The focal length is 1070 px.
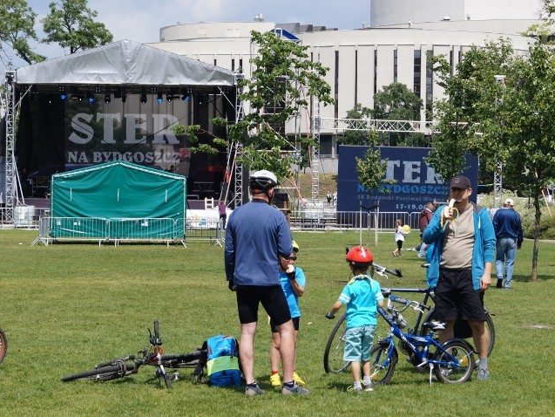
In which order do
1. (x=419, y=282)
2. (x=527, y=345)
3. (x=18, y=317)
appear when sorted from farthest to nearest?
1. (x=419, y=282)
2. (x=18, y=317)
3. (x=527, y=345)

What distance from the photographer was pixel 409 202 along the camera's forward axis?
5257cm

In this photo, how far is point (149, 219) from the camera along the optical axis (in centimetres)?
3531

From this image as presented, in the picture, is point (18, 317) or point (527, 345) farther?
point (18, 317)

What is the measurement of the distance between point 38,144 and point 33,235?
11504 mm

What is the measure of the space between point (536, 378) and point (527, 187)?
1370 cm

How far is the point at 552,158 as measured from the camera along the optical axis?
2210cm

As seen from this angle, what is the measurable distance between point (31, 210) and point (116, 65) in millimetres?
7411

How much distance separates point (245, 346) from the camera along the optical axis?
8.77 m

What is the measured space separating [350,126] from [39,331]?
55394 mm

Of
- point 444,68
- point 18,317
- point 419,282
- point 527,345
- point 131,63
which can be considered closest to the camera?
point 527,345

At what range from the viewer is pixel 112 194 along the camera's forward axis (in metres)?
35.5

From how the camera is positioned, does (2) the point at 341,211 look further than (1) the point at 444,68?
Yes

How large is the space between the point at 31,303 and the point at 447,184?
1417 inches

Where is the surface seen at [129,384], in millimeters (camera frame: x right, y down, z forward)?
(-1316, 1560, 9495)

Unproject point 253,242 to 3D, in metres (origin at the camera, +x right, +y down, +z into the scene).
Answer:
(-0.19, 0.28, 8.68)

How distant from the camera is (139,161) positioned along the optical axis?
168 feet

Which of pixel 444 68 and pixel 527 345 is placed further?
pixel 444 68

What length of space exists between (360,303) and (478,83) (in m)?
28.3

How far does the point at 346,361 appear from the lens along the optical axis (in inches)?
380

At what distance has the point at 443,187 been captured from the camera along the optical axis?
52925 mm

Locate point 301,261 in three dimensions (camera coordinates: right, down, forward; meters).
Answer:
(0.63, 1.36, 27.60)

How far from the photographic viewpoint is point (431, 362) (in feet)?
30.9
